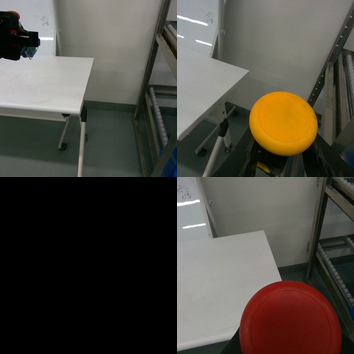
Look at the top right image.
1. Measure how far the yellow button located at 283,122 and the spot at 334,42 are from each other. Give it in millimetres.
844 mm
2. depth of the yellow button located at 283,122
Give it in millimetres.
74 mm
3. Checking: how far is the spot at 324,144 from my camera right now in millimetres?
72 mm
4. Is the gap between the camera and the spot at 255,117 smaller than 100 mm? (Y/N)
Y
